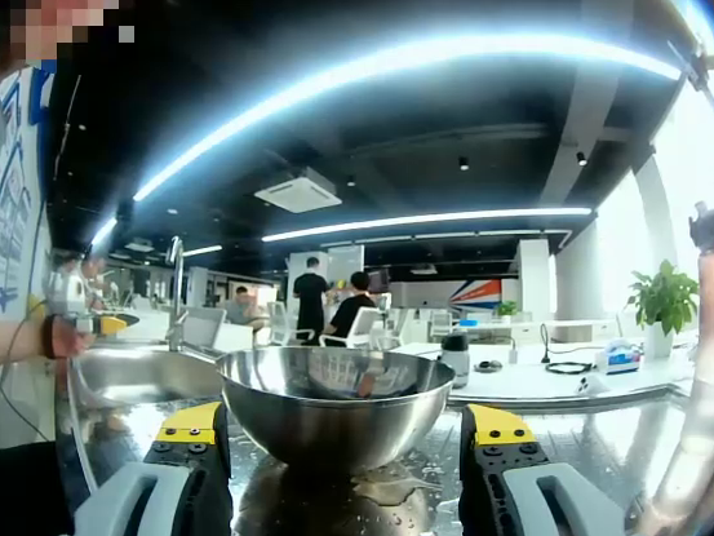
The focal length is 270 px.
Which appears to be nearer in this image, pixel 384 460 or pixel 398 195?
pixel 384 460

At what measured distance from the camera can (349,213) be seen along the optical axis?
447.7 cm

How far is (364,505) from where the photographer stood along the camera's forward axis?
135 mm

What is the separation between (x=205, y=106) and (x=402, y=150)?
2189 millimetres

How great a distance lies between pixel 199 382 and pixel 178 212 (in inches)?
182.51

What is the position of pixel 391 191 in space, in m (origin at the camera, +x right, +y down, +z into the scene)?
(0.502, -1.092, 3.799)

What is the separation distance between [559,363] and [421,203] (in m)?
3.65

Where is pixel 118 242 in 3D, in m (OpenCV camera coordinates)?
(-5.513, -0.658, 4.514)

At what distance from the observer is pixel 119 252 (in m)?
4.46

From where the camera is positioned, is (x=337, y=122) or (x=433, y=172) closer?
(x=337, y=122)

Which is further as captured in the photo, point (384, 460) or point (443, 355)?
point (443, 355)

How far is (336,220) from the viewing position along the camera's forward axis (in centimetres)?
471.4

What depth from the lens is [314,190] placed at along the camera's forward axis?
3.48m

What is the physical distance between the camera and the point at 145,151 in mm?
2445

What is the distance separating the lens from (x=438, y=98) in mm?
2097

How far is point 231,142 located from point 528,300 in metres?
5.45

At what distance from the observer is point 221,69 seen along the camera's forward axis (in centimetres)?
166.8

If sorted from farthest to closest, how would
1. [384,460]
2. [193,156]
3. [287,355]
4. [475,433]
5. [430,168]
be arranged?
[430,168] → [193,156] → [287,355] → [384,460] → [475,433]

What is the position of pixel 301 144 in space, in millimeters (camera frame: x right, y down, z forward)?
(-614, -1397, 2809)

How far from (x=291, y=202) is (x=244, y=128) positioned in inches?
56.09

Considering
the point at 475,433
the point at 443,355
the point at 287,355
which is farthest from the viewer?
the point at 443,355

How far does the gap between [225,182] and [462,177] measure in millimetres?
3277

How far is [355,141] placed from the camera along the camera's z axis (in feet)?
9.17
